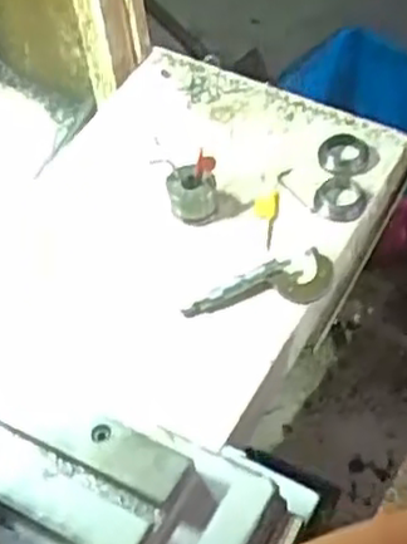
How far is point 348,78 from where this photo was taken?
1.67 metres

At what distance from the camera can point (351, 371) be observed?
3.237ft

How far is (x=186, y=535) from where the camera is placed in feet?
1.97

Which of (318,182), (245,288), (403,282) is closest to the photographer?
(245,288)

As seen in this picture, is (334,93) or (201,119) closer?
(201,119)

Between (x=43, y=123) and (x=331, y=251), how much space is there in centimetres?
63.4

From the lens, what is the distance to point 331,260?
0.80 meters

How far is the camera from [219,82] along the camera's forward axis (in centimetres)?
96.7

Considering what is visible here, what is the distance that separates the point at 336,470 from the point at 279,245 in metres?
0.27

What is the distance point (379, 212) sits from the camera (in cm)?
88.0

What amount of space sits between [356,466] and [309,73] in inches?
37.96

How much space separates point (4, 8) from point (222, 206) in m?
0.57

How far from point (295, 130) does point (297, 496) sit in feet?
1.36

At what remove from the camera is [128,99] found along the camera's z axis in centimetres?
94.9

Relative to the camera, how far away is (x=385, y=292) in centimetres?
103.1

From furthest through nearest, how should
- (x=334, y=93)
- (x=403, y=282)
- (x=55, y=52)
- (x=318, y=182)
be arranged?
(x=334, y=93)
(x=55, y=52)
(x=403, y=282)
(x=318, y=182)

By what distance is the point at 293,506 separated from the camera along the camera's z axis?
0.66 metres

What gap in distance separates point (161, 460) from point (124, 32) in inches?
23.36

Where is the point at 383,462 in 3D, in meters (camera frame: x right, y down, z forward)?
(0.199, 0.211, 0.925)

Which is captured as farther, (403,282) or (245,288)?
(403,282)

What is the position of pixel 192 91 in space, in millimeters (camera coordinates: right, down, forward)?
(-11, -203, 961)

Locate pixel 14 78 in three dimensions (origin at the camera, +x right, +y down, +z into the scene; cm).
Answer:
(-28.4, -29.2, 131.2)

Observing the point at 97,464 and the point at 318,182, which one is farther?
the point at 318,182
